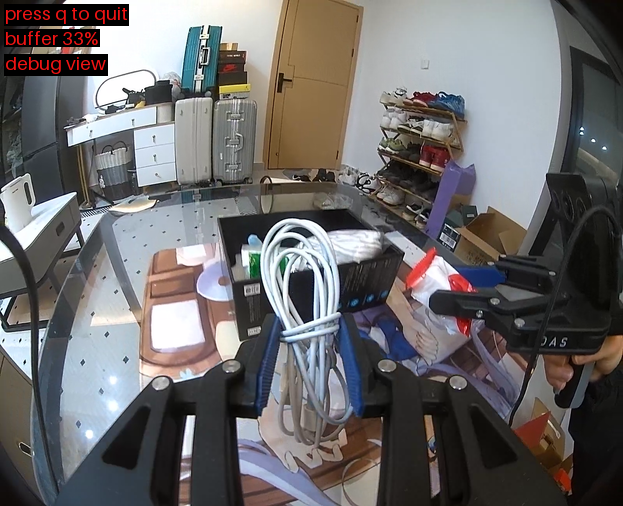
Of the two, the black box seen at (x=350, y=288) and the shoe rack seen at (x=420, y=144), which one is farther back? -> The shoe rack
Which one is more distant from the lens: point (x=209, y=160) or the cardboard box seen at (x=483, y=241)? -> Point (x=209, y=160)
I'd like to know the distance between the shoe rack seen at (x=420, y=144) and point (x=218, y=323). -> 184.4 centimetres
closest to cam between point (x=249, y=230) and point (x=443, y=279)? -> Point (x=443, y=279)
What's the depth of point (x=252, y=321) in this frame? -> 19.9 centimetres
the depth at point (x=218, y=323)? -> 22.3 centimetres
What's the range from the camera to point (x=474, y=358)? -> 21.1 centimetres
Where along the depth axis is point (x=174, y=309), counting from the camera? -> 22.6 centimetres
